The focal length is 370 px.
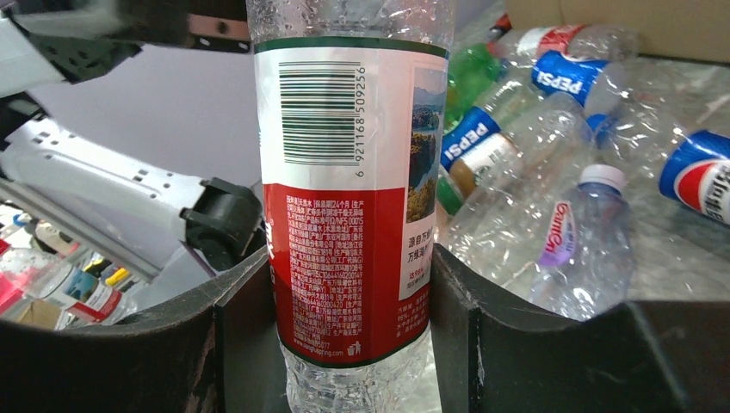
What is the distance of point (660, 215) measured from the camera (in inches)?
11.83

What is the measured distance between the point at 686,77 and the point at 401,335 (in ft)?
1.461

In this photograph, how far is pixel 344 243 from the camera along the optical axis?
10.2 centimetres

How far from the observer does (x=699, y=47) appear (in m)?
0.366

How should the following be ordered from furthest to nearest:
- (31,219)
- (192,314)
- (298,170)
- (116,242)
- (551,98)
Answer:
1. (31,219)
2. (116,242)
3. (551,98)
4. (298,170)
5. (192,314)

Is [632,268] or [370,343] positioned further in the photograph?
[632,268]

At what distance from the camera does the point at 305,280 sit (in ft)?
0.351

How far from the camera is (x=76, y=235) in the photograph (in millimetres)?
640

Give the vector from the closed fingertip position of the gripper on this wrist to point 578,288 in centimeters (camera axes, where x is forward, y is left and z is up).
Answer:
(14.5, -17.0, -4.8)

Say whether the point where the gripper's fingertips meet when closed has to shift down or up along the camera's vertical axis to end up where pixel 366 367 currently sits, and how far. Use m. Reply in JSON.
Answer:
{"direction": "down", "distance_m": 0.031}

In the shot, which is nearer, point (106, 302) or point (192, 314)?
point (192, 314)

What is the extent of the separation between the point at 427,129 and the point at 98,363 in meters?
0.087

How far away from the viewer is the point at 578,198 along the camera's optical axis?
1.016 feet

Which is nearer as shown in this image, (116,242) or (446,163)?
(446,163)

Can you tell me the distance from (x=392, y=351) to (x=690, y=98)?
0.418m

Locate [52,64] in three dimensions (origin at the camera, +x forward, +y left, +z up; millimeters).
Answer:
(272, 236, 104)

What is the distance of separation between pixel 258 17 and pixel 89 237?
0.733 m

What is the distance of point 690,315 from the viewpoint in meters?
0.033

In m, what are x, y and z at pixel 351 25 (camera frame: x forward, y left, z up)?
(0.088, 0.005, 0.042)

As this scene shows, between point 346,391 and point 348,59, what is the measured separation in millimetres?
97

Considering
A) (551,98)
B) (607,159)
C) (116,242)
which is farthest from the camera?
(116,242)

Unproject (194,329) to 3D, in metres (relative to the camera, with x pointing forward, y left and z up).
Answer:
(0.070, 0.034, -0.024)

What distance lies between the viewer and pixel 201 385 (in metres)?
0.073

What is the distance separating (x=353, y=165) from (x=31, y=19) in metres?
0.149

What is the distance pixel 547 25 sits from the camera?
0.504m

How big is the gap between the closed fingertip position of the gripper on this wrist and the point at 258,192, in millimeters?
629

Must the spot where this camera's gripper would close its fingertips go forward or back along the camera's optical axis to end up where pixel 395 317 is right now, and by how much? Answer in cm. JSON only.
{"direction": "back", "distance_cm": 3.6}
